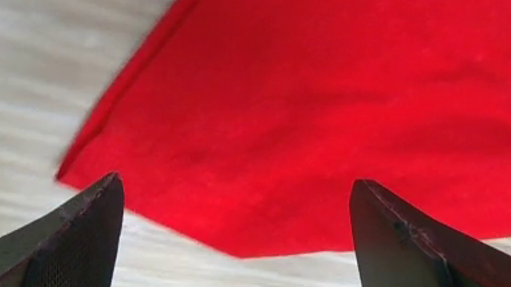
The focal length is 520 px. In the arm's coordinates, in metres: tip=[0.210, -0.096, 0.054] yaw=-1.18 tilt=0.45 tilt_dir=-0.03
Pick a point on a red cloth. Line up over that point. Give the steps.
Red cloth: pixel (432, 13)
Spot straight below the gripper: (216, 119)
Error right in the picture ≈ 0.078 m
Error up in the picture ≈ 0.036 m
Picture right, in the arm's axes = (cos(yaw), sin(yaw)) = (cos(-1.18), sin(-1.18)) = (0.381, -0.925)
Picture up, in the arm's axes = (-sin(yaw), cos(yaw)) = (0.925, 0.381)
Move = error right × picture right + error up × picture up = 0.078 × (0.381, -0.925) + 0.036 × (0.925, 0.381) = (0.063, -0.058) m
Target = tip + move = (0.210, -0.096) + (0.063, -0.058) = (0.273, -0.154) m
Length of the move = √(0.063² + (-0.058)²) = 0.086 m
Lined up already (within 0.02 m)? 0.086 ≥ 0.02, so no
